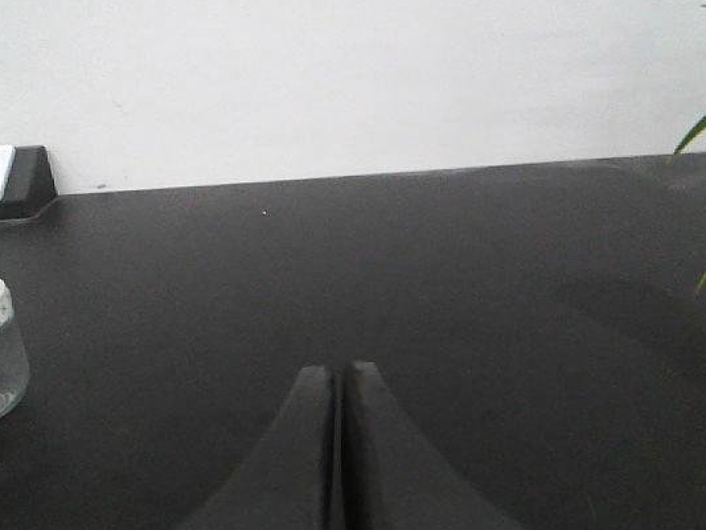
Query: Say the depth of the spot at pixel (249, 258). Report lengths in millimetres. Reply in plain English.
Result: The distance from the camera to the spot at pixel (249, 258) is 641 millimetres.
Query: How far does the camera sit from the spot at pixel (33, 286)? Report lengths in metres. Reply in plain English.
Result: Seen from the camera, the spot at pixel (33, 286) lies at a depth of 0.606 metres.
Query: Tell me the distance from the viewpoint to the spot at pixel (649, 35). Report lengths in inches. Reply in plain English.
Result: In this image, the depth of the spot at pixel (649, 35) is roughly 32.9 inches.
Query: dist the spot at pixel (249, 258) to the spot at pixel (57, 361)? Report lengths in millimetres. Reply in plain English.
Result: Taking depth into account, the spot at pixel (249, 258) and the spot at pixel (57, 361) are 212 millimetres apart.
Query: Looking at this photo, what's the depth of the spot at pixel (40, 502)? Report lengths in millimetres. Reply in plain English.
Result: Relative to the camera, the spot at pixel (40, 502) sits at a depth of 354 millimetres.
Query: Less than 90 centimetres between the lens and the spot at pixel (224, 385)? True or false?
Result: True.
